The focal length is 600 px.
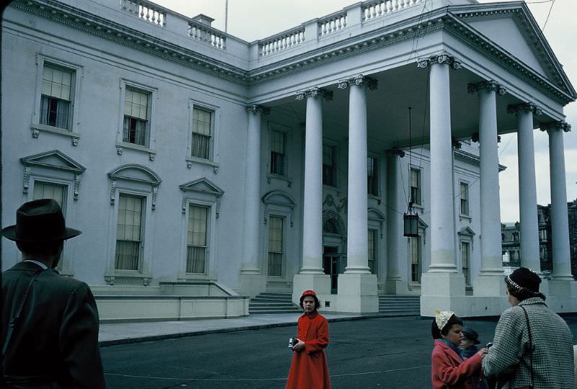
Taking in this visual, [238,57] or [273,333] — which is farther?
[238,57]

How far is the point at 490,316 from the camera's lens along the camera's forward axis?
75.0 feet

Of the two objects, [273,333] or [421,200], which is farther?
[421,200]

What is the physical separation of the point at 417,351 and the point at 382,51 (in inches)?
551

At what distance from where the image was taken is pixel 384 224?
1379 inches

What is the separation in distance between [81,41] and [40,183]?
18.4ft

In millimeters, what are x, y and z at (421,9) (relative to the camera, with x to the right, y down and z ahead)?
(5022, -6982, 22516)

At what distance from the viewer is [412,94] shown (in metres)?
27.8

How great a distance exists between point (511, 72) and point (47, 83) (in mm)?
19289

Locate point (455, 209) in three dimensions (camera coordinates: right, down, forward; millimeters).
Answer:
(11291, 1000, 40344)

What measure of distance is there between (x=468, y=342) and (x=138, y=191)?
20284mm

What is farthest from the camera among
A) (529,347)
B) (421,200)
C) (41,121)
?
(421,200)

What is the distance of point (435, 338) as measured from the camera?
16.3ft

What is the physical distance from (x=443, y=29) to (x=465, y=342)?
19146 millimetres

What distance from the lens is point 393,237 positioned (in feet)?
115

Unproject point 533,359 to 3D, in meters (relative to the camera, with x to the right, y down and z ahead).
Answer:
(1.66, 1.12, 4.04)

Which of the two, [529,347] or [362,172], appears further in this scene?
[362,172]

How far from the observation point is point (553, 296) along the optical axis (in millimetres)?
28375

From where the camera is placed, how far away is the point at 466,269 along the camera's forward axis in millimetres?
41406

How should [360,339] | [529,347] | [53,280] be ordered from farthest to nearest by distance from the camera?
[360,339]
[529,347]
[53,280]

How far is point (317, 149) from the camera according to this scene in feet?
84.9

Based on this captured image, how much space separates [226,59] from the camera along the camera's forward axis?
27562 millimetres

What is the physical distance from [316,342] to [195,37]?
2212 centimetres
